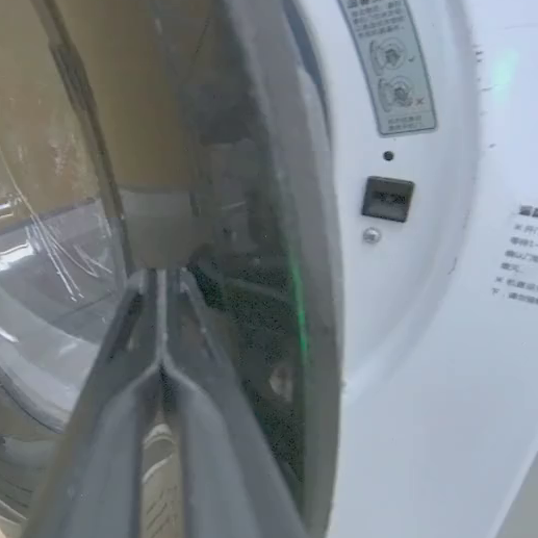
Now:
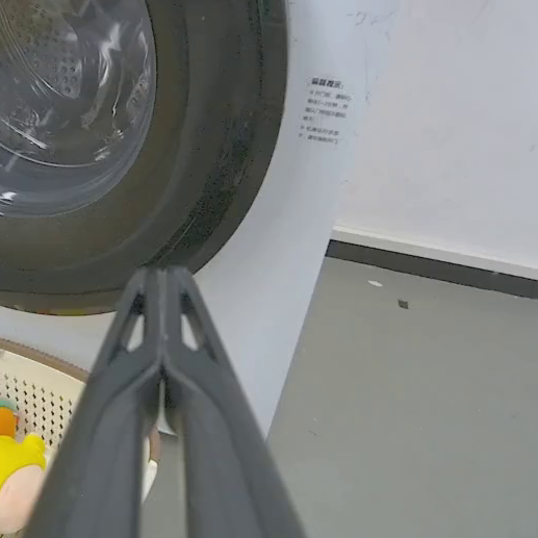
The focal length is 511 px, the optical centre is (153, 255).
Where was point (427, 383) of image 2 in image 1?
out of view
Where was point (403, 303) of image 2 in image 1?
out of view
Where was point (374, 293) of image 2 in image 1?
out of view
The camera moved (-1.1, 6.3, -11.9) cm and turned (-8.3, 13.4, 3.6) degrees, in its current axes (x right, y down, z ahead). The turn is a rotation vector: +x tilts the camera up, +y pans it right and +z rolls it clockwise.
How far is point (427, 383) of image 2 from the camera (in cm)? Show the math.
Same point in image 1: out of view, so can't triangulate
Depth: about 78.4 cm
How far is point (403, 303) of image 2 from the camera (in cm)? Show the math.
Same point in image 1: out of view, so can't triangulate
Depth: about 93.2 cm
